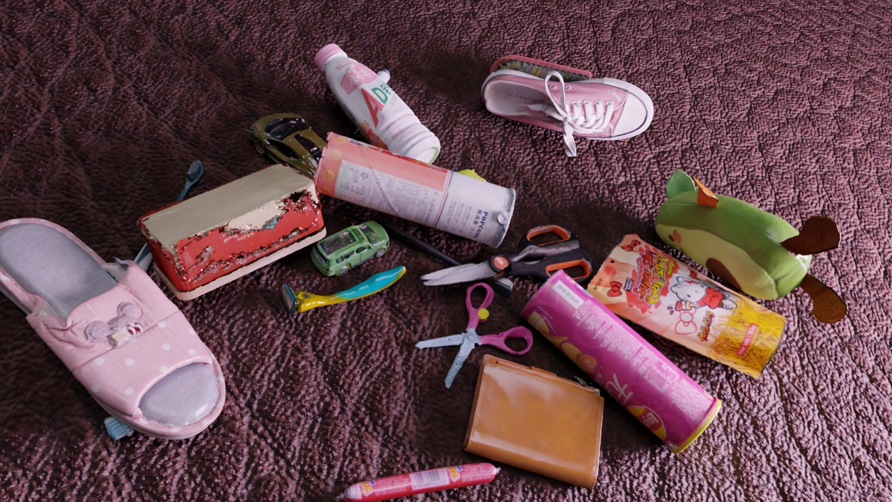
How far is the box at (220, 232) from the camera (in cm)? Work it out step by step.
Edge pixels: (152, 262), (318, 198)
Physical size parallel to the image plane ≈ 18.0 cm
Size in the image = sqrt((318 - 152)^2 + (262 - 198)^2) = 178 px
Focal length ≈ 640 px
Depth = focal length * physical size / size in the image = 640 * 18.0 / 178 = 64.7 cm
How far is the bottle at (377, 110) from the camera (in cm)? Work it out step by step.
Edge pixels: (332, 43), (422, 162)
Physical size parallel to the image plane ≈ 18.8 cm
Size in the image = sqrt((422 - 332)^2 + (162 - 43)^2) = 149 px
Depth = focal length * physical size / size in the image = 640 * 18.8 / 149 = 80.8 cm
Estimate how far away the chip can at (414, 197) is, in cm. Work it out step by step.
Edge pixels: (320, 160), (510, 221)
Physical size parallel to the image plane ≈ 22.2 cm
Size in the image = sqrt((510 - 320)^2 + (221 - 160)^2) = 200 px
Depth = focal length * physical size / size in the image = 640 * 22.2 / 200 = 71.0 cm
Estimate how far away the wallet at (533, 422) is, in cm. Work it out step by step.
Edge pixels: (473, 400), (600, 440)
Physical size parallel to the image plane ≈ 13.3 cm
Size in the image = sqrt((600 - 473)^2 + (440 - 400)^2) = 133 px
Depth = focal length * physical size / size in the image = 640 * 13.3 / 133 = 64.0 cm
